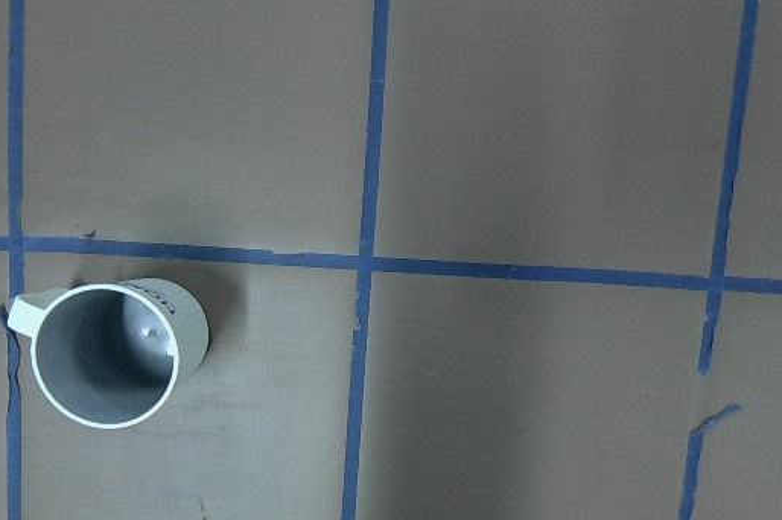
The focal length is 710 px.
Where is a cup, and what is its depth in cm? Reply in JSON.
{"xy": [111, 348], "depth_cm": 49.1}
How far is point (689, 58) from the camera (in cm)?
46.4
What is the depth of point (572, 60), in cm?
46.5
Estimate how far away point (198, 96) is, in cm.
47.1
